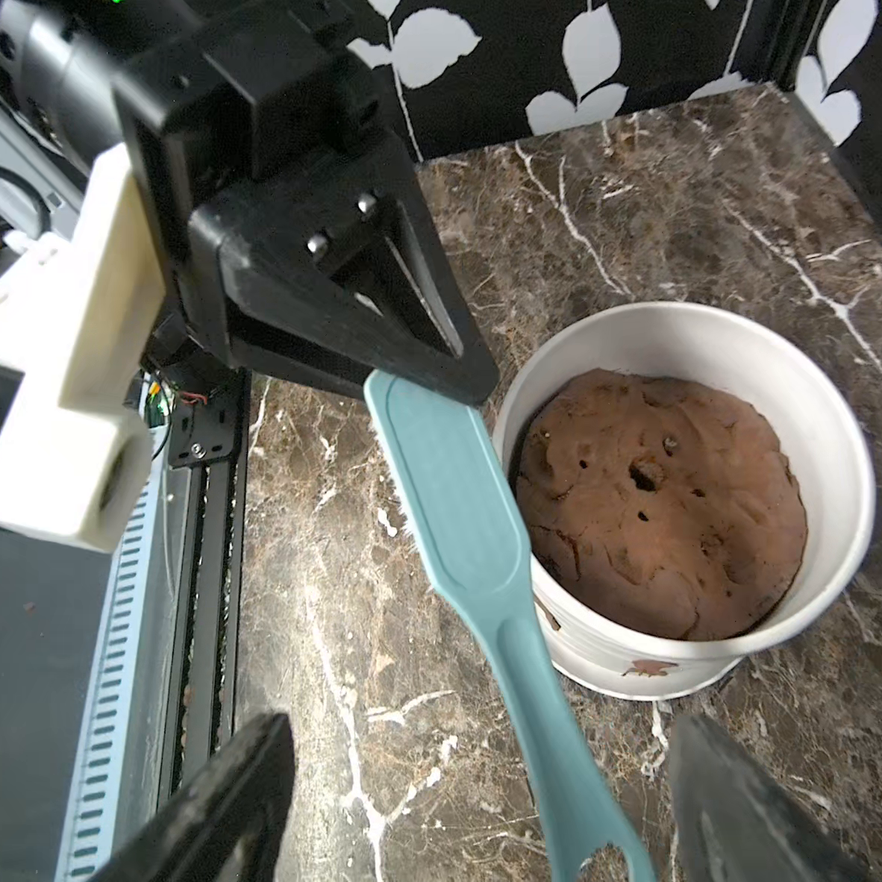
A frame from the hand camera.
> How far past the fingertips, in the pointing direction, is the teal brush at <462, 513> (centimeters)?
6.3 centimeters
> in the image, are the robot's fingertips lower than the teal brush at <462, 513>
yes
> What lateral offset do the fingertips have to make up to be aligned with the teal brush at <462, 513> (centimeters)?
left: 0.4 centimeters
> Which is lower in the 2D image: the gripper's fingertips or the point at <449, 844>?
the point at <449, 844>
